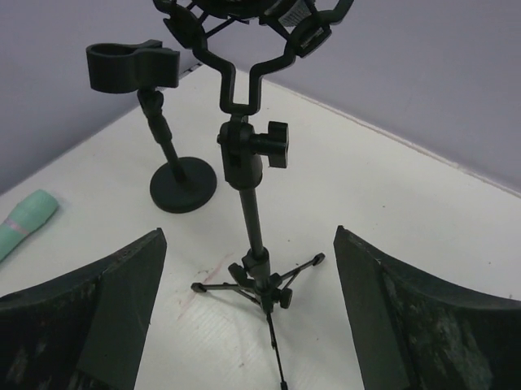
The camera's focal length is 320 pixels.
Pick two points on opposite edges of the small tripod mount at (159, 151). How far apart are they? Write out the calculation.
True size ≈ 24.5 cm
Edges: (127, 44), (178, 213)
Apparent size = √((178 - 127)² + (213 - 44)²) = 177 px
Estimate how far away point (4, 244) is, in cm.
46.1
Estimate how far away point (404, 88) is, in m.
0.509
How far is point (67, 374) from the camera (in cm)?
7.6
